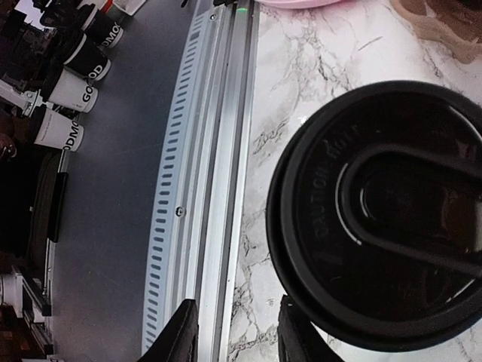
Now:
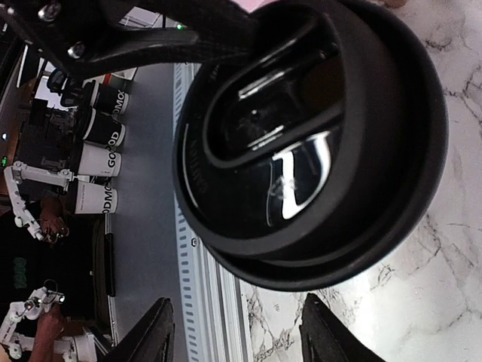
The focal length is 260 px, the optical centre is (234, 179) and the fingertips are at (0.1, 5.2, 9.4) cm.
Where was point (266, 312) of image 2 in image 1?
[256, 304]
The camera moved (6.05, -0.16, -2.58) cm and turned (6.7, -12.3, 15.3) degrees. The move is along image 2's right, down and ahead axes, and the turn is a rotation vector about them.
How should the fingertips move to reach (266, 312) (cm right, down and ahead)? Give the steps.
In image 1: (256, 304)
Lens distortion: significant, but it mostly cancels in the depth
With the camera's turn undone = (256, 304) rotated by (-6.7, 12.3, -15.3) degrees = (359, 333)
Parallax in x = 359 - 266 = 93 px
Pixels from centre = 359 - 234 = 125 px
Depth = (focal length × move right - pixels from centre × move ahead) / parallax = (260 × 6.05 - 125 × (-2.58)) / 93 = (1573 - (-322.5)) / 93 = 1895.5 / 93 = 20.4 cm
Right of the camera ≈ 2.7 cm
Down from the camera ≈ 11.6 cm
From the fingertips = (right, down, depth) - fingertips = (2.7, 11.6, 20.4) - (0.1, 5.2, 9.4) = (2.6, 6.4, 11.0) cm
Between the fingers? no
